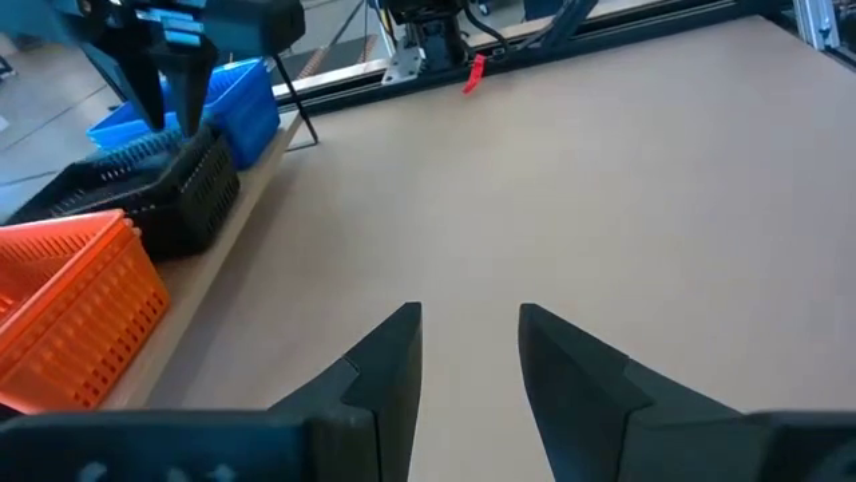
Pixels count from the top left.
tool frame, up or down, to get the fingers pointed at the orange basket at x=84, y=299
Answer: Down.
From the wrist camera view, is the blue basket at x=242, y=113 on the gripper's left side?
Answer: Yes.
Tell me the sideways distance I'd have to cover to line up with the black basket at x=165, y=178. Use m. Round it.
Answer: Left: 0.20 meters.
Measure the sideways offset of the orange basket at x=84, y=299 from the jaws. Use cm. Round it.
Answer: Left: 20 centimeters.
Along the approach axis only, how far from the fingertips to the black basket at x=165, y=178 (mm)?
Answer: 206 millimeters.
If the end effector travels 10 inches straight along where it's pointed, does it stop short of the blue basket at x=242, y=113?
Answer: Yes.
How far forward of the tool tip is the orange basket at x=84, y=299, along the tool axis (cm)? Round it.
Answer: 12 centimeters.
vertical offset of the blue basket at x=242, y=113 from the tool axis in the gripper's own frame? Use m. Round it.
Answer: Up: 0.03 meters.
